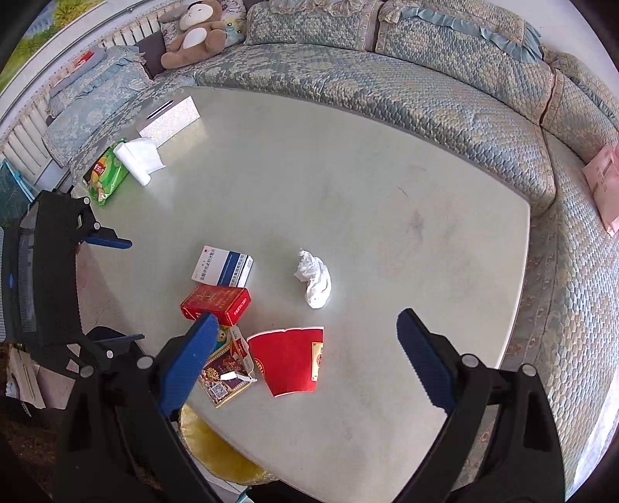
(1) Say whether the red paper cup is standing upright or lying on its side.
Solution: The red paper cup is lying on its side.
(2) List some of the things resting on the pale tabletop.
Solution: There are small boxes, a red paper cup, a crumpled white tissue, a green packet and a white box on the table.
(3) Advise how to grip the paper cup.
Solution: Gently, without crushing its sides.
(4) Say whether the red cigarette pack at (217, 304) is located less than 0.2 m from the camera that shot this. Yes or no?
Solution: no
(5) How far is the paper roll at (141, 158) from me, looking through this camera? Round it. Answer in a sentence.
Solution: The depth is 0.44 m.
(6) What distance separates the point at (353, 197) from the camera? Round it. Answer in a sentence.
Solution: It's roughly 0.40 m from the lens.
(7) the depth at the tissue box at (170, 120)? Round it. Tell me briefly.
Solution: About 0.53 m from the camera.
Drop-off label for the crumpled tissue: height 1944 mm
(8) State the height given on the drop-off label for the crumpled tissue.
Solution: The label gives a height of 1944 mm.
